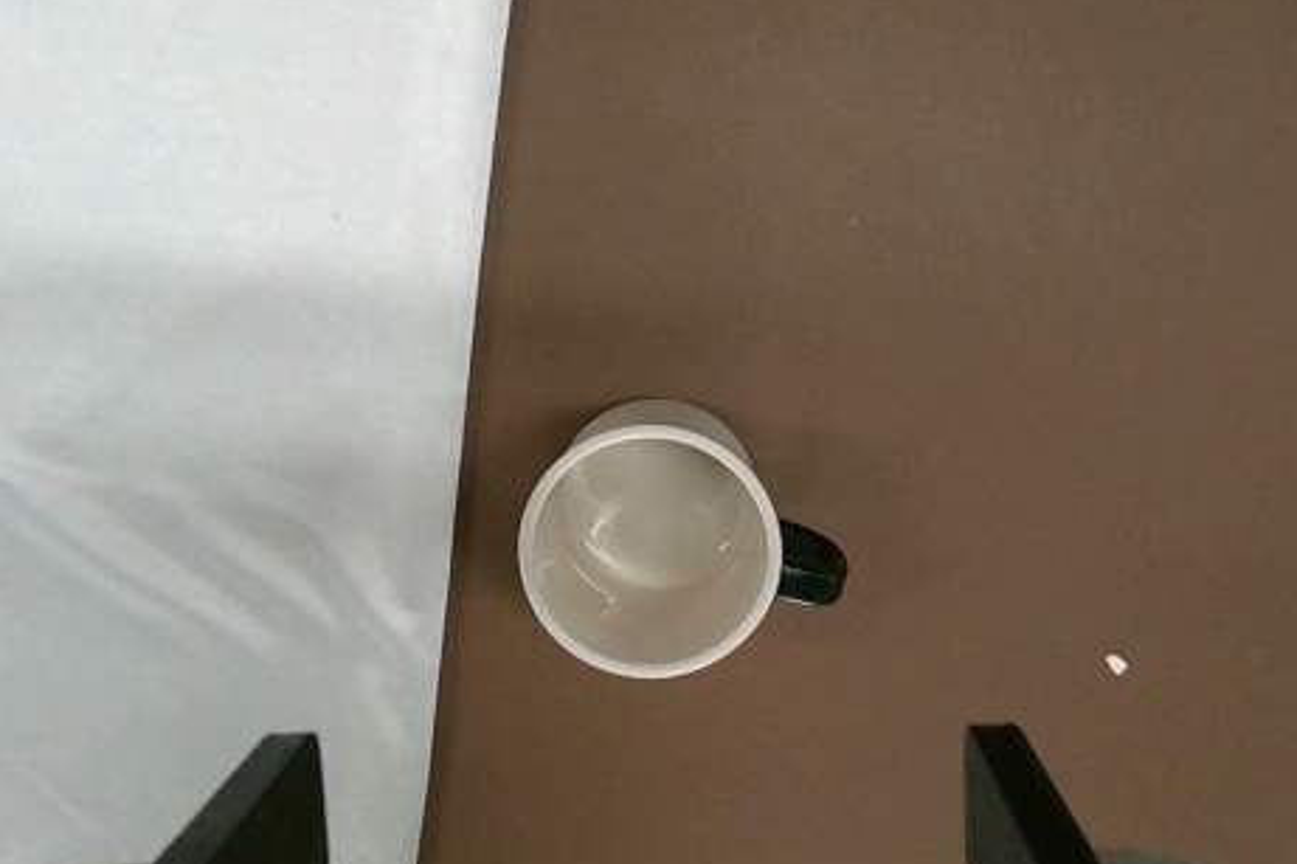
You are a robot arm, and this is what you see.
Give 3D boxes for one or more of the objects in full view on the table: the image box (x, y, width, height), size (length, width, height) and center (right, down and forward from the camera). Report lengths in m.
white mug: [518, 400, 329, 278]; [0.106, 0.101, 0.088]; [0.006, 0.038, 0.441] m

